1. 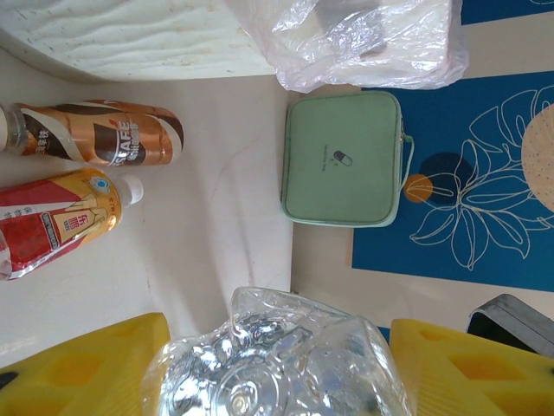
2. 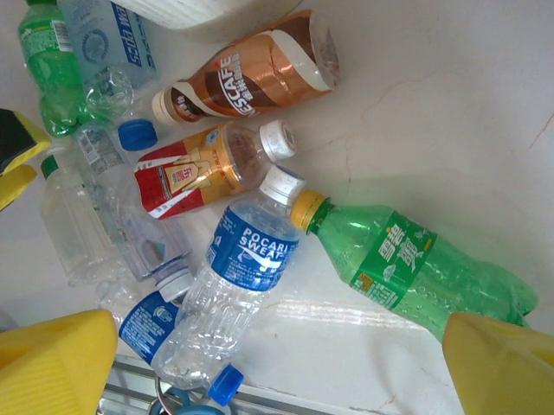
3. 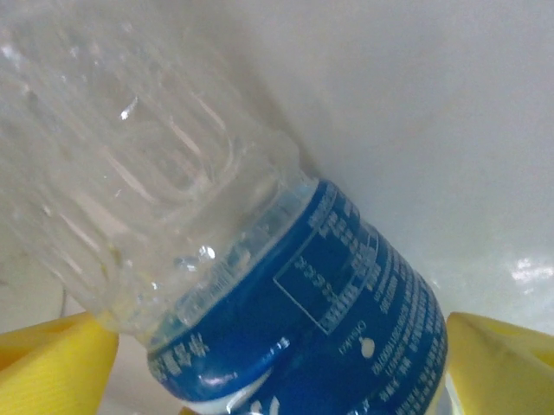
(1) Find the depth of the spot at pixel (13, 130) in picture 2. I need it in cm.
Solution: 28.6 cm.
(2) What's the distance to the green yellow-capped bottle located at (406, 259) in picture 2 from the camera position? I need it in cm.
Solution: 20.6 cm.
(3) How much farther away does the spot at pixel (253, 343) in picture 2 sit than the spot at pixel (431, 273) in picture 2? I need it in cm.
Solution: 11.5 cm.
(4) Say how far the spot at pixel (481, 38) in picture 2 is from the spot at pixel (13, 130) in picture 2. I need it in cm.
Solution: 37.1 cm.
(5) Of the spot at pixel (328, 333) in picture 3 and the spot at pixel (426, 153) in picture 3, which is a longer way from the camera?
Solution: The spot at pixel (426, 153) in picture 3.
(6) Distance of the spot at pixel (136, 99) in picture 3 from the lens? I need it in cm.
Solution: 11.4 cm.
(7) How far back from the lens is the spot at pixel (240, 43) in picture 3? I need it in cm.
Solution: 10.0 cm.
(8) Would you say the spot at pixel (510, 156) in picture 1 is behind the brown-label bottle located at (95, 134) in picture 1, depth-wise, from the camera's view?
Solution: Yes.
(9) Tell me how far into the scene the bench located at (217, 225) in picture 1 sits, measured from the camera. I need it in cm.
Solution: 50.8 cm.
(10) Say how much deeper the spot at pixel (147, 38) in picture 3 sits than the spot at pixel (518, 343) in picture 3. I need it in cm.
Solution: 3.5 cm.
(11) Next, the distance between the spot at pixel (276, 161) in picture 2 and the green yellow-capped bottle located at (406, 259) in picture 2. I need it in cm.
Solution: 11.6 cm.
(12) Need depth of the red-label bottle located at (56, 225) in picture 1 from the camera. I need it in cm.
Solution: 23.6 cm.
